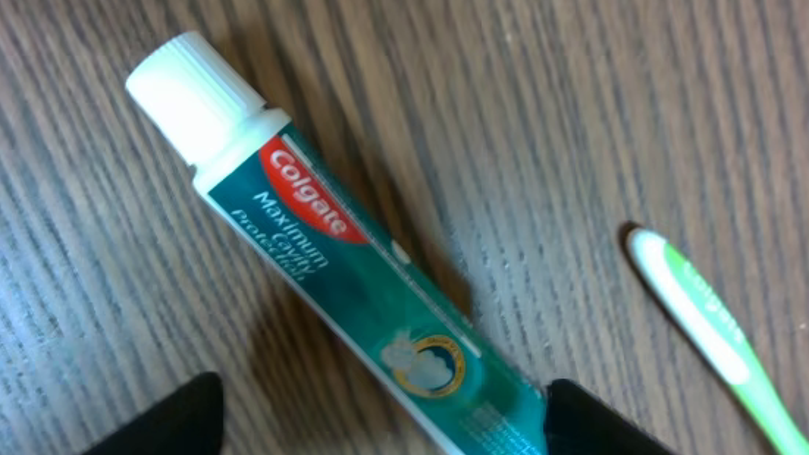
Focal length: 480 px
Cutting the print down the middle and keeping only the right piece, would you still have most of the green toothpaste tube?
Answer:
no
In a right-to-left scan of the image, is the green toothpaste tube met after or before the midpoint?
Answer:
after
